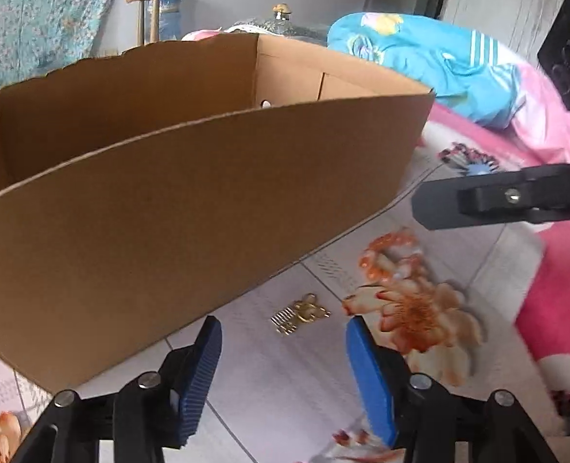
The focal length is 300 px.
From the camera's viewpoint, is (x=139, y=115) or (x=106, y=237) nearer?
(x=106, y=237)

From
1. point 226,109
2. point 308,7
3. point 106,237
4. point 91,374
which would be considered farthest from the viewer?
point 308,7

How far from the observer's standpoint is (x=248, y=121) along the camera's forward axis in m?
0.094

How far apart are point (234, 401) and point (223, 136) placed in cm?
11.9

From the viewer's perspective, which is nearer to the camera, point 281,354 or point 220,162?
point 220,162

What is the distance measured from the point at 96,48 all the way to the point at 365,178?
207.7 centimetres

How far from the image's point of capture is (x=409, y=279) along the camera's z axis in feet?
0.665

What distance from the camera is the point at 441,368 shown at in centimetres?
15.1

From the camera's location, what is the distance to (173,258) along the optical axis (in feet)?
0.368

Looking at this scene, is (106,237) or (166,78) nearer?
(106,237)

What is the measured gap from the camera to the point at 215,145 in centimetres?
9.2

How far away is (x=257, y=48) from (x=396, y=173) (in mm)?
223

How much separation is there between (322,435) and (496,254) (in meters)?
0.223

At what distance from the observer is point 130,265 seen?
98 millimetres

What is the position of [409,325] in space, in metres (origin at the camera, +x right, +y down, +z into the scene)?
(0.081, 0.059, 0.174)

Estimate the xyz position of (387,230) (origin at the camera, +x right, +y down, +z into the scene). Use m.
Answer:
(0.085, -0.002, 0.238)

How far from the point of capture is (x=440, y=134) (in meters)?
0.362

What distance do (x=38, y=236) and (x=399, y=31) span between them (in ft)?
2.984

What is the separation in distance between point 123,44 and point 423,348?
217.8 cm

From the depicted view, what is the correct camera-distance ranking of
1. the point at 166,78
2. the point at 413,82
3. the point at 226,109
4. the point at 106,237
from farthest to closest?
1. the point at 226,109
2. the point at 166,78
3. the point at 413,82
4. the point at 106,237

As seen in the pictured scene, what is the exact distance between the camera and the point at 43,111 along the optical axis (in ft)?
0.605

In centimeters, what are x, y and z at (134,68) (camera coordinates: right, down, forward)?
(-14.3, -16.0, 23.0)

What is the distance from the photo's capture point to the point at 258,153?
0.107 metres
